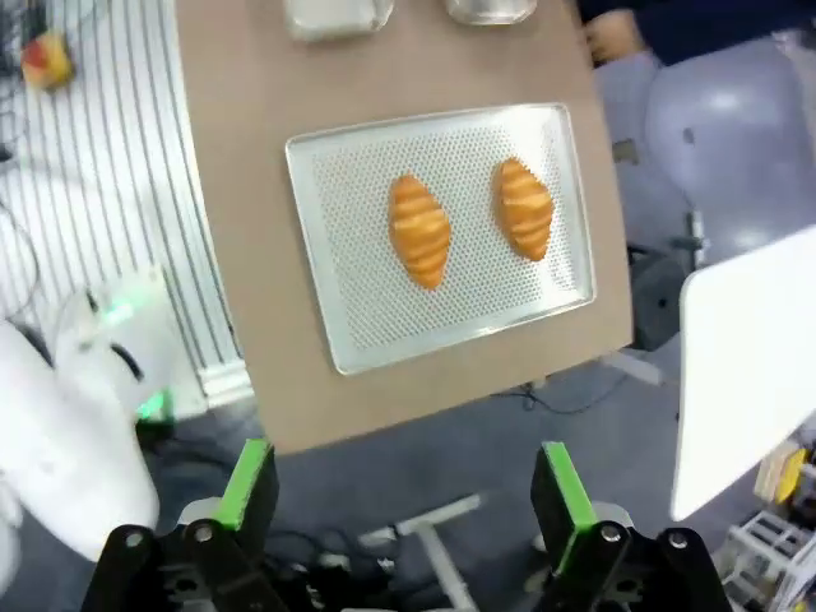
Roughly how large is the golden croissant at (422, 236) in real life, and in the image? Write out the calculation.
Actual span ≈ 13.0 cm
Edge pixels: (395, 182), (442, 275)
Apparent span = √((442 − 395)² + (275 − 182)²) = 104 px
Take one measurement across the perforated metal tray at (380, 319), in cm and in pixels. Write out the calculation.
Actual span ≈ 30.7 cm
Edge pixels: (423, 116), (466, 339)
Apparent span = √((466 − 423)² + (339 − 116)²) = 227 px
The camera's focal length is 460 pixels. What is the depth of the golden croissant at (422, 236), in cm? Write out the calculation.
Depth = focal length × actual span ÷ apparent span = 460 × 13.0 ÷ 104 = 57.5 cm
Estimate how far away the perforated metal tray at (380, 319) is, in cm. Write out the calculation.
Depth = focal length × actual span ÷ apparent span = 460 × 30.7 ÷ 227 = 62.2 cm
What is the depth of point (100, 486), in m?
0.333
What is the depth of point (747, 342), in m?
0.841
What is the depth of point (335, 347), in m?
0.586
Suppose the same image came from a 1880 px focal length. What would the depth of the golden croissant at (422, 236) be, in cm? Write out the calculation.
Depth = focal length × actual span ÷ apparent span = 1880 × 13.0 ÷ 104 = 235.0 cm
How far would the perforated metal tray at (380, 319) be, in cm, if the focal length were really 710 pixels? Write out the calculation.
Depth = focal length × actual span ÷ apparent span = 710 × 30.7 ÷ 227 = 96.0 cm
